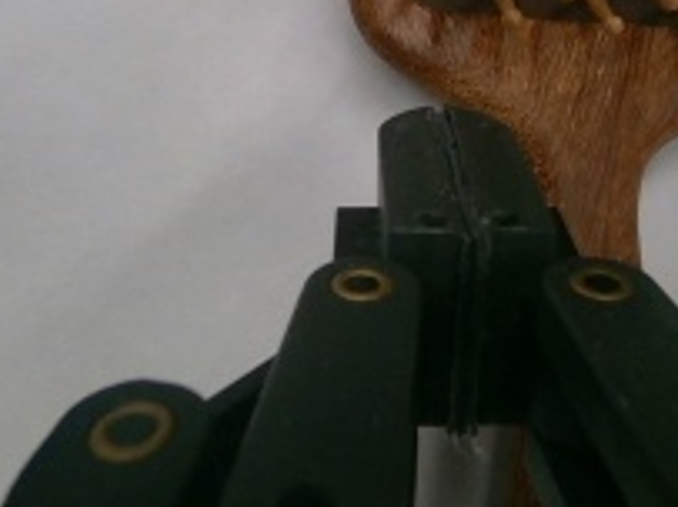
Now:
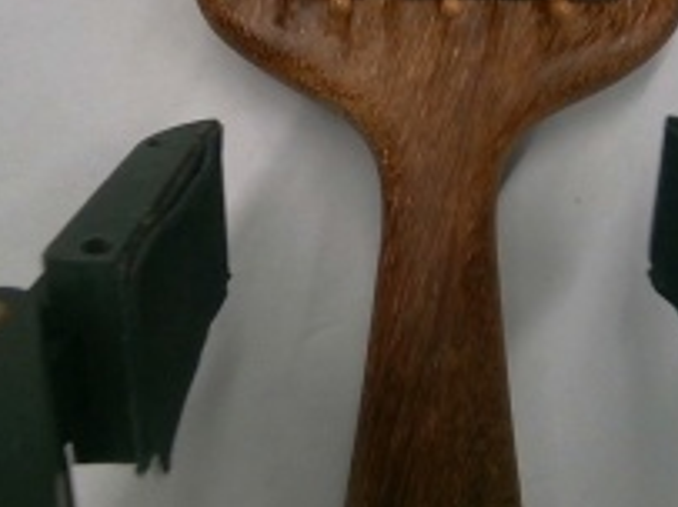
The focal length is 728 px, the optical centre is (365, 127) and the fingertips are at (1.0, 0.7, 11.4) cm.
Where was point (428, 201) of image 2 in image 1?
[580, 206]
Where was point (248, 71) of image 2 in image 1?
[393, 87]
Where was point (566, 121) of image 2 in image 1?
out of view
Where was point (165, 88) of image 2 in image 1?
[308, 101]
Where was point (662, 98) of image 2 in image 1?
out of view
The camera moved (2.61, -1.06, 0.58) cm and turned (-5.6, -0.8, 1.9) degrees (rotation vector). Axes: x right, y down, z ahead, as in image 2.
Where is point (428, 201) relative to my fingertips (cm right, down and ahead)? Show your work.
Same point in image 1: (580, 206)
Lens distortion: small
Without the rotation = (580, 206) rotated by (5.6, 0.8, -1.9) degrees = (591, 127)
Shift in x = 591 - 428 = 163 px
Pixels from centre = 591 - 365 = 226 px
Depth = (focal length * move right - pixels from centre * move ahead) / shift = (728 * 2.61 - 226 * 0.58) / 163 = (1900.08 - 131.08) / 163 = 1769 / 163 = 10.9 cm
Right of the camera = (x - centre x) * depth / focal length = (428 - 365) * 10.9 / 728 = 0.9 cm
Down from the camera = (y - centre y) * depth / focal length = (201 - 127) * 10.9 / 728 = 1.1 cm
Offset = (right, down, depth) - fingertips = (0.9, 1.1, 10.9) - (1.0, 0.7, 11.4) = (-0.1, 0.4, -0.5) cm
Would the fingertips close on that exact spot? yes
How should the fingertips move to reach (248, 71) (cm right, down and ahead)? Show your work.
Same point in image 1: (393, 87)
Lens distortion: small
Without the rotation = (393, 87) rotated by (5.6, 0.8, -1.9) degrees = (401, 14)
Shift in x = 401 - 248 = 153 px
Pixels from centre = 401 - 365 = 36 px
Depth = (focal length * move right - pixels from centre * move ahead) / shift = (728 * 2.61 - 36 * 0.58) / 153 = (1900.08 - 20.88) / 153 = 1879.2 / 153 = 12.3 cm
Right of the camera = (x - centre x) * depth / focal length = (248 - 365) * 12.3 / 728 = -2.0 cm
Down from the camera = (y - centre y) * depth / focal length = (71 - 127) * 12.3 / 728 = -0.9 cm
Offset = (right, down, depth) - fingertips = (-2.0, -0.9, 12.3) - (1.0, 0.7, 11.4) = (-3.0, -1.6, 0.9) cm
Would the fingertips close on that exact spot? maybe
